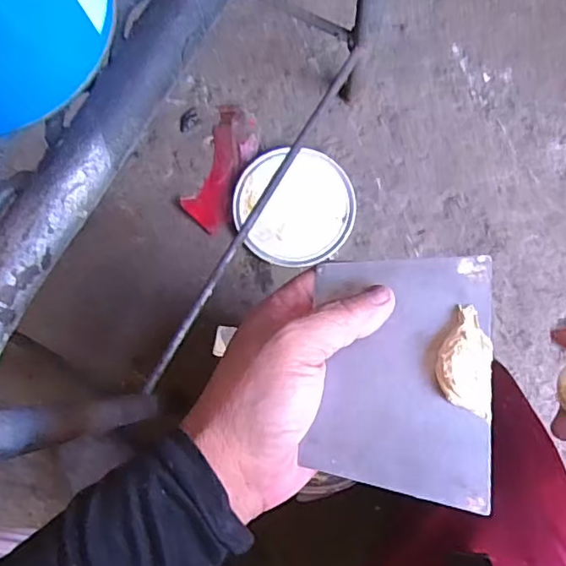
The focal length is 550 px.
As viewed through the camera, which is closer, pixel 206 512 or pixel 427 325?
pixel 206 512

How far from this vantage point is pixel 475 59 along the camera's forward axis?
29.30 inches

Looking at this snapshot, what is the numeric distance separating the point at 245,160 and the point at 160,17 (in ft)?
1.63

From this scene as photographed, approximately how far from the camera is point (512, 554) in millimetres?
421

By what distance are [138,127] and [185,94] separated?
0.56 metres

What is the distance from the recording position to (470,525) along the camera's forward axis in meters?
0.43

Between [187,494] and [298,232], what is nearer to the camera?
[187,494]

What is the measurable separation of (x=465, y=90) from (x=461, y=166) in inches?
4.25

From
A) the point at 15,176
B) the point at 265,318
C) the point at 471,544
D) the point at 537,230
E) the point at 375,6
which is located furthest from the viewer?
the point at 537,230

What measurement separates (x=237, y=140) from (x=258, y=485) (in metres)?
0.56

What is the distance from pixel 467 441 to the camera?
0.847 ft

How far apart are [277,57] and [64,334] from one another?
46.7cm

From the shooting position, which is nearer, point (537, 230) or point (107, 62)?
point (107, 62)

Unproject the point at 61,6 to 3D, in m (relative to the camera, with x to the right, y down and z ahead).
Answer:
(-0.081, -0.101, 0.202)

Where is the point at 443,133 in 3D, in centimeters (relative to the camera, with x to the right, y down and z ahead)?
(21.2, -19.7, 73.0)

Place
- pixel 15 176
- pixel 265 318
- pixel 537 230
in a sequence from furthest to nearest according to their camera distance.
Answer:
pixel 537 230 > pixel 265 318 > pixel 15 176

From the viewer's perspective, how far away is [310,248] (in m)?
0.70

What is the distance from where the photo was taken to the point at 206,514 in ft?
0.76

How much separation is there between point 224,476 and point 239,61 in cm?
65.0

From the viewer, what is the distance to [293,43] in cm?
76.3

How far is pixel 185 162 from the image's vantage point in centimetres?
73.5

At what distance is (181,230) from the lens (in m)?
0.72

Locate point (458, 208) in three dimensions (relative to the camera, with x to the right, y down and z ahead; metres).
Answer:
(0.225, -0.096, 0.710)
